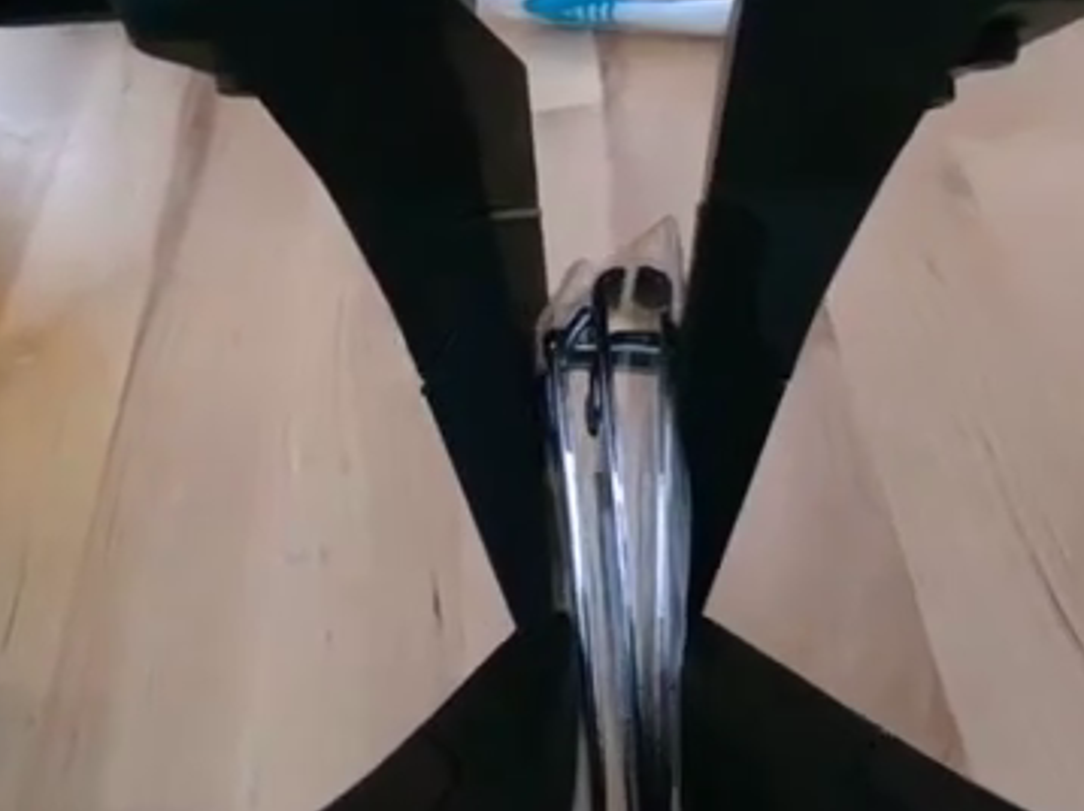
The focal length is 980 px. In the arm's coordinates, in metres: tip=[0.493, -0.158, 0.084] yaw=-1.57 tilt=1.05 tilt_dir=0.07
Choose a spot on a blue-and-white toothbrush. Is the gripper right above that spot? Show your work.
Blue-and-white toothbrush: pixel (604, 4)
Where the gripper would land: (625, 663)
Gap right in the picture: about 0.008 m (as if seen from straight overhead; perspective puts the point's pixel left of the landing spot)
Gap up in the picture: about 0.284 m
Picture right, in the arm's axes = (cos(yaw), sin(yaw)) = (cos(-1.57), sin(-1.57)) = (0.001, -1.000)
Picture up, in the arm's axes = (-sin(yaw), cos(yaw)) = (1.000, 0.001)
Move = gap right * picture right + gap up * picture up = 0.008 * (0.001, -1.000) + 0.284 * (1.000, 0.001) = (0.284, -0.008) m
Goal = tip + move = (0.493, -0.158) + (0.284, -0.008) = (0.777, -0.166) m
Length of the move = sqrt(0.284^2 + (-0.008)^2) = 0.284 m
Lined up (within 0.02 m)? 0.284 >= 0.02, so no
